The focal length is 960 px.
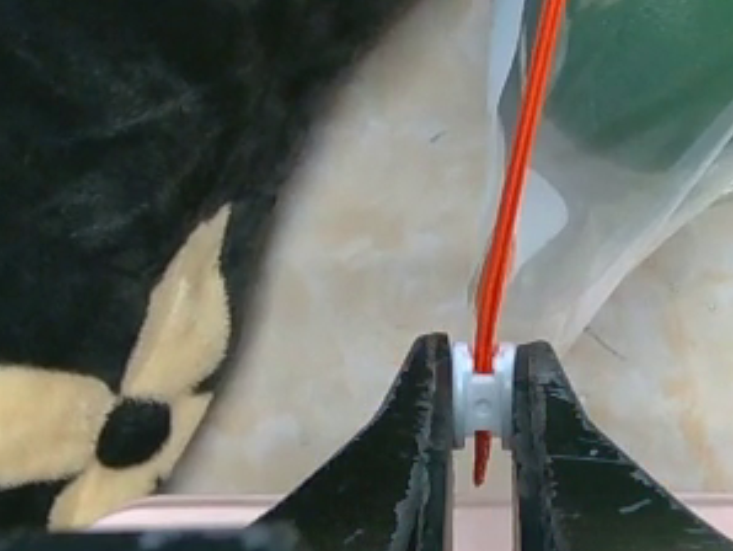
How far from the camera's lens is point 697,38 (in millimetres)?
205

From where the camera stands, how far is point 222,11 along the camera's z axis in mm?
297

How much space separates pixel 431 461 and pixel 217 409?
30.7 centimetres

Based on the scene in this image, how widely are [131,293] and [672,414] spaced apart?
18.6 cm

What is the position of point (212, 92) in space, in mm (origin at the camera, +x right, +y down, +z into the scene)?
(-49, -59, 314)

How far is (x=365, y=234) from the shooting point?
0.382m

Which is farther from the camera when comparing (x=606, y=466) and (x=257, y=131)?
(x=257, y=131)

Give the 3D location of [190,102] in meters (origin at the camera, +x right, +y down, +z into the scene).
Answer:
(-0.055, -0.055, 0.311)

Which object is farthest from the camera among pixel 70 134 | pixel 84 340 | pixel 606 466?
pixel 84 340

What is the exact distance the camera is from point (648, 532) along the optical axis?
0.077 meters

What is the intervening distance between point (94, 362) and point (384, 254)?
115 mm

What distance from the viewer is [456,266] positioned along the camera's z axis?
365 mm

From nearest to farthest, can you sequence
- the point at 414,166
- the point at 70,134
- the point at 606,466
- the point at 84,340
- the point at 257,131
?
the point at 606,466, the point at 70,134, the point at 84,340, the point at 257,131, the point at 414,166

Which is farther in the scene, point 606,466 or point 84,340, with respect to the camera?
point 84,340

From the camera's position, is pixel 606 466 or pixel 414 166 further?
pixel 414 166

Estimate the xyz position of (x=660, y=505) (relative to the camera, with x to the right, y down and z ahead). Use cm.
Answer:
(2.6, 2.0, 8.4)

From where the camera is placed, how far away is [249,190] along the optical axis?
353 mm

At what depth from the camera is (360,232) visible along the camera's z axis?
38.3cm

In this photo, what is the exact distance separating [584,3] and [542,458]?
0.436ft

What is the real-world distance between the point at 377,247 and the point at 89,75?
0.137 m

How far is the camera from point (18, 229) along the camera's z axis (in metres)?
0.289

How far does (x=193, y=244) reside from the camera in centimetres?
34.2

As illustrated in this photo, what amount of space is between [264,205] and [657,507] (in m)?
0.291
